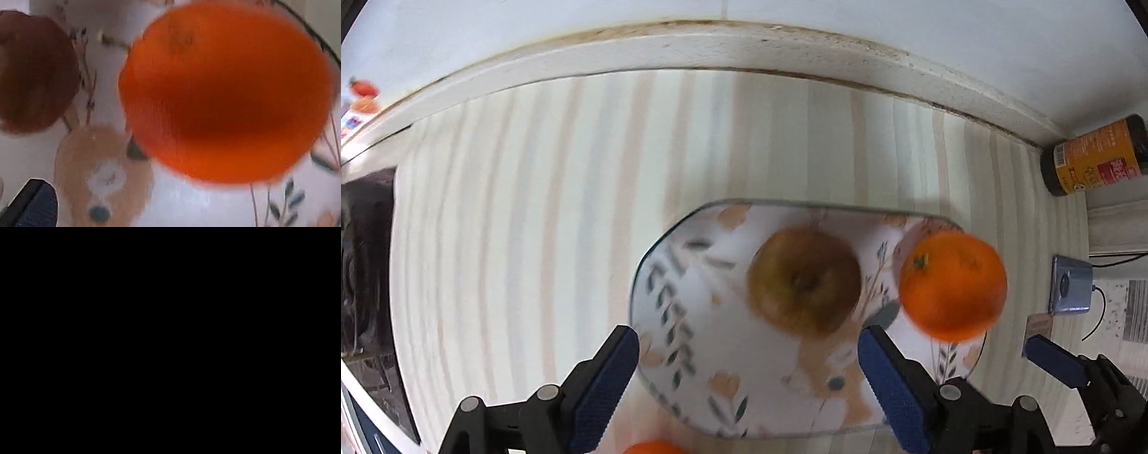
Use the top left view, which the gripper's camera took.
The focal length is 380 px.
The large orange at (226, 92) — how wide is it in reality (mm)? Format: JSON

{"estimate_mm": 77}

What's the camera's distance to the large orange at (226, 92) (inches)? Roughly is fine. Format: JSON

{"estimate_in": 5}

